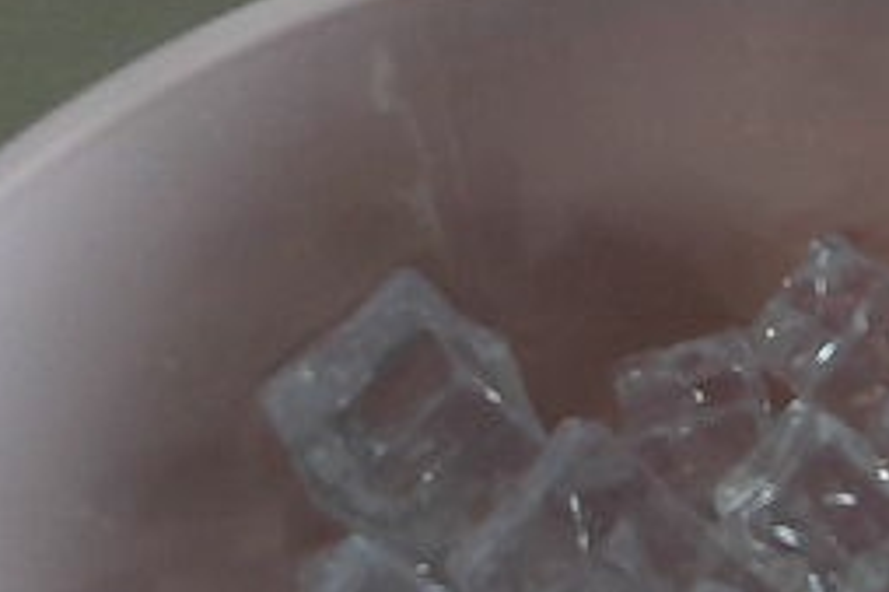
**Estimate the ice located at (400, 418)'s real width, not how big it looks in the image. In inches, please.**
Best guess: 1.1 in.

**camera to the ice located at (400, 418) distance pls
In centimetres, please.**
Around 18.7 cm.

